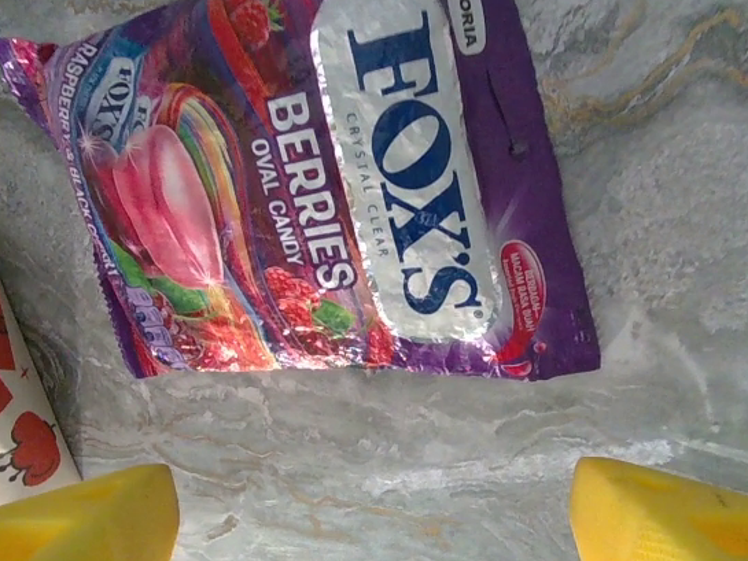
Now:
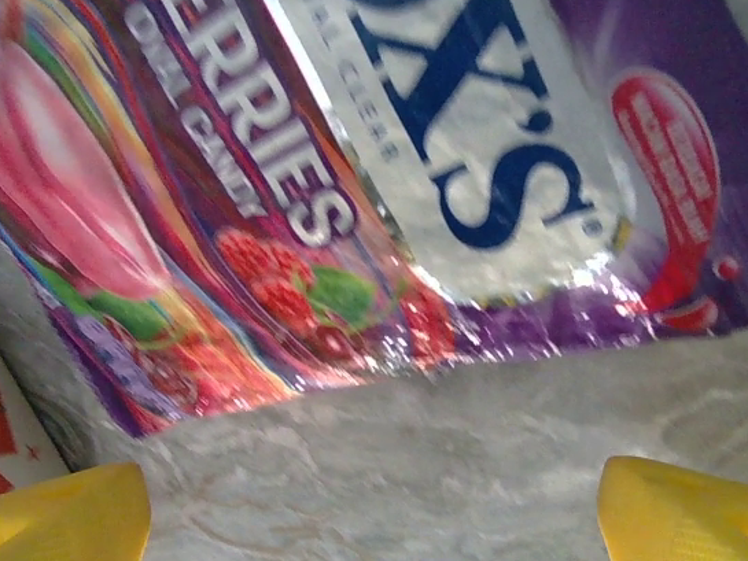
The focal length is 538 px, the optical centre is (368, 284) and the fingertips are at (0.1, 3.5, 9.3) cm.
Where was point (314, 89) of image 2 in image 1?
[351, 211]
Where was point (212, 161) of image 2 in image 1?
[279, 228]
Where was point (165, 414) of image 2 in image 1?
[170, 364]
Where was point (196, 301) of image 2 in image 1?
[235, 299]
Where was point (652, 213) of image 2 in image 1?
[509, 313]
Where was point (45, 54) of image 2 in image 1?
[190, 140]
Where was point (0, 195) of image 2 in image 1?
[115, 203]
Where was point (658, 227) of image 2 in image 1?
[510, 320]
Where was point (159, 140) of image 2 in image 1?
[249, 208]
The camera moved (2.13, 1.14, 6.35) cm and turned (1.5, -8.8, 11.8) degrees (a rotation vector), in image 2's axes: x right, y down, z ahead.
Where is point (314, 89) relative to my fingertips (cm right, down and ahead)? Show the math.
In image 1: (351, 211)
Lens distortion: small
With the camera's turn undone = (351, 211) rotated by (-1.5, 8.8, -11.8) degrees = (420, 221)
Shift in y = 221 - 89 = 132 px
Pixels from centre = 221 - 284 = -63 px
Depth = (focal length · move down - pixels from centre · move ahead) / shift = (538 · 1.14 - (-63) · 6.35) / 132 = (613.32 - (-400.05)) / 132 = 1013.37 / 132 = 7.7 cm
Right of the camera = (x - centre x) · depth / focal length = (314 - 368) · 7.7 / 538 = -0.8 cm
Down from the camera = (y - centre y) · depth / focal length = (89 - 284) · 7.7 / 538 = -2.8 cm
From the fingertips = (right, down, depth) - fingertips = (-0.8, -2.8, 7.7) - (0.1, 3.5, 9.3) = (-0.9, -6.3, -1.6) cm
Would closing now pinch that exact spot? no
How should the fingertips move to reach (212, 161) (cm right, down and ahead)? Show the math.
In image 1: (279, 228)
Lens distortion: small
With the camera's turn undone = (279, 228) rotated by (-1.5, 8.8, -11.8) degrees = (354, 253)
Shift in x = 354 - 212 = 142 px
Pixels from centre = 354 - 368 = -14 px
Depth = (focal length · move right - pixels from centre · move ahead) / shift = (538 · 2.13 - (-14) · 6.35) / 142 = (1145.94 - (-88.9)) / 142 = 1234.84 / 142 = 8.7 cm
Right of the camera = (x - centre x) · depth / focal length = (212 - 368) · 8.7 / 538 = -2.5 cm
Down from the camera = (y - centre y) · depth / focal length = (161 - 284) · 8.7 / 538 = -2.0 cm
From the fingertips = (right, down, depth) - fingertips = (-2.5, -2.0, 8.7) - (0.1, 3.5, 9.3) = (-2.6, -5.5, -0.6) cm
Would closing now pinch that exact spot? no
